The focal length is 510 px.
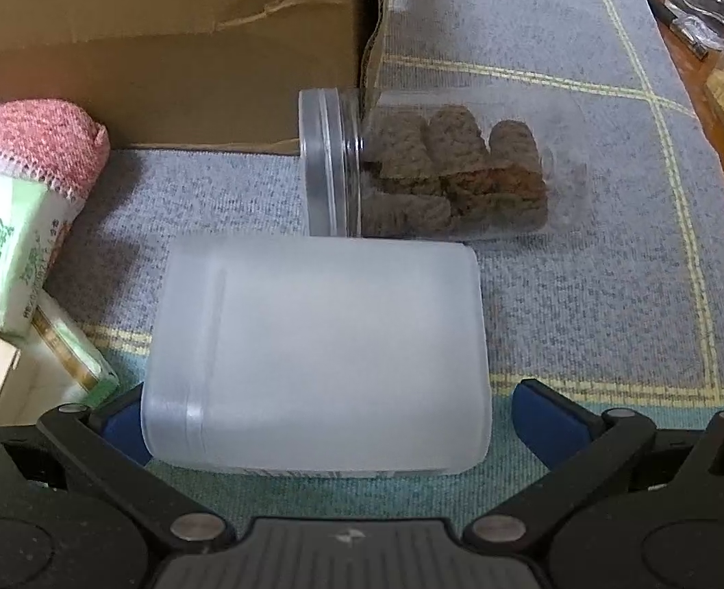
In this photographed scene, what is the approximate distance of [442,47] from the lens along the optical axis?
231mm

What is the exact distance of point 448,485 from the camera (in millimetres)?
142

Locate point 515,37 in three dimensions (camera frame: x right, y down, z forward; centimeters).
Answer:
(8.2, -13.5, 23.7)

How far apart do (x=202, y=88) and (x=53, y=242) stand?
0.072 metres

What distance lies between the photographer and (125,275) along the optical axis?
0.170m

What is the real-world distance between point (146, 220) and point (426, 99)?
129mm

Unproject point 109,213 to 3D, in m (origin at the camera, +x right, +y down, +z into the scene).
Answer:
(-0.100, -0.031, 0.182)

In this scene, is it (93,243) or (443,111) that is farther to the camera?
(93,243)

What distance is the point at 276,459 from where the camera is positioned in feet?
0.332

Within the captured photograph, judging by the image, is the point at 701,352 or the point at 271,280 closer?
the point at 271,280

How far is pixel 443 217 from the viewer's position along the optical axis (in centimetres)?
15.4

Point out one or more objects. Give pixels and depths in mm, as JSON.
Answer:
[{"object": "frosted white plastic container", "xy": [315, 360], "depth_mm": 110}]

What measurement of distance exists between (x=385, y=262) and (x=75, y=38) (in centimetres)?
12.7

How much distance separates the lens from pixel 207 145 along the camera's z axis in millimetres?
190

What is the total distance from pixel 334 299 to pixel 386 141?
53mm

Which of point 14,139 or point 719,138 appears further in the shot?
point 719,138

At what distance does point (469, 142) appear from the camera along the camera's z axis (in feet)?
0.488

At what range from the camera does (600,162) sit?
198 millimetres
